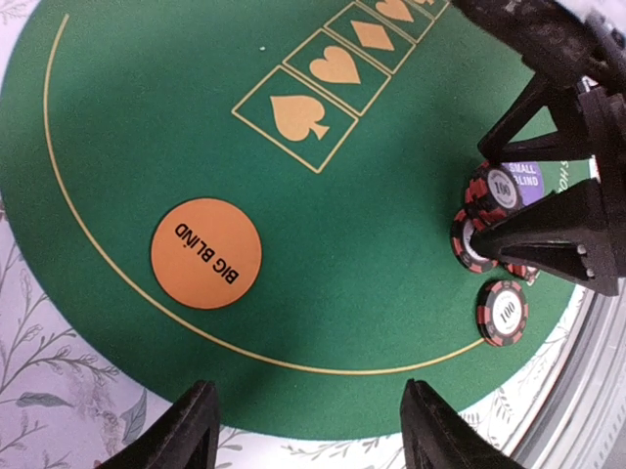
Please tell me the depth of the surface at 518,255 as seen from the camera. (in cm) around 14.5 centimeters
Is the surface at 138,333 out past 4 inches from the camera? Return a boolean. true
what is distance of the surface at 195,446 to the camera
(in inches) around 3.0 inches
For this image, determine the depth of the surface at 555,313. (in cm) around 18.9 centimeters
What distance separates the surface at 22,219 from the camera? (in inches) around 4.8 inches
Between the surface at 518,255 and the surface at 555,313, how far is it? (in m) around 0.094 meters
